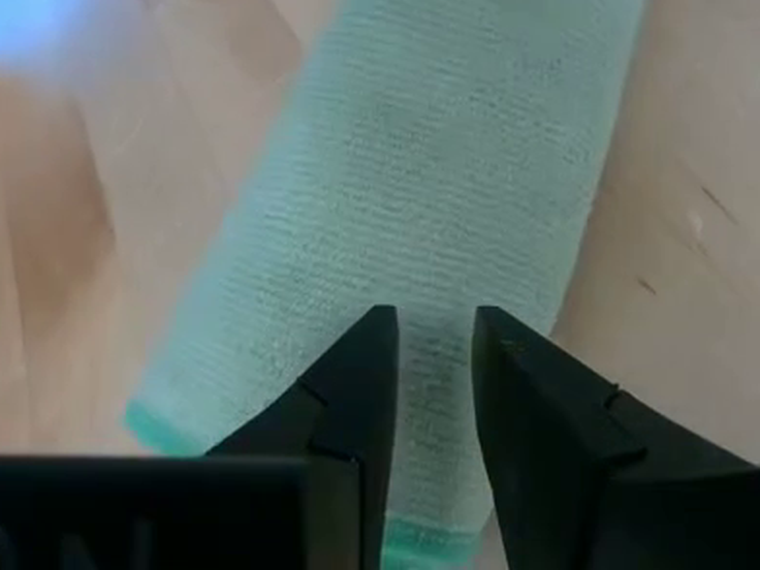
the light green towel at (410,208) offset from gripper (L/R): left by 0.4 cm
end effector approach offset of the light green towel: 2.4 cm
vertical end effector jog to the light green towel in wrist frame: up by 1.6 cm
